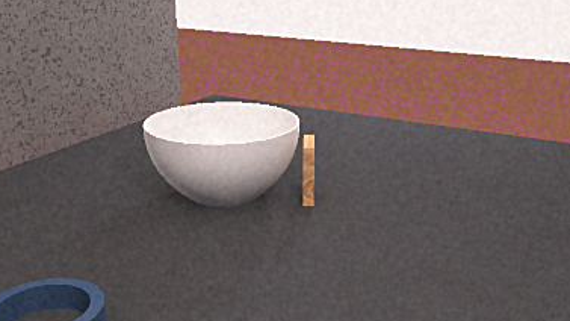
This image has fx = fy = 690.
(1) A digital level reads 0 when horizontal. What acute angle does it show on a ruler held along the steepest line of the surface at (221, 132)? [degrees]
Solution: Around 70°
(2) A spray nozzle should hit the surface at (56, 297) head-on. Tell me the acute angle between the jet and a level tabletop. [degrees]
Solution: Around 0°
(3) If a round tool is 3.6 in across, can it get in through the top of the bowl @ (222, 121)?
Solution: Yes
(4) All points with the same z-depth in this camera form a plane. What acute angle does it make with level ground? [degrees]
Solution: Around 71°
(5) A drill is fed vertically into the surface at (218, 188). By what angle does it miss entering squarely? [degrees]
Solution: Around 57°
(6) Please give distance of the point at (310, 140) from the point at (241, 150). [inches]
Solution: Around 4.4 in
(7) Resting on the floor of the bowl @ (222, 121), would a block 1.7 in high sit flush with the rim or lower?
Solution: Yes
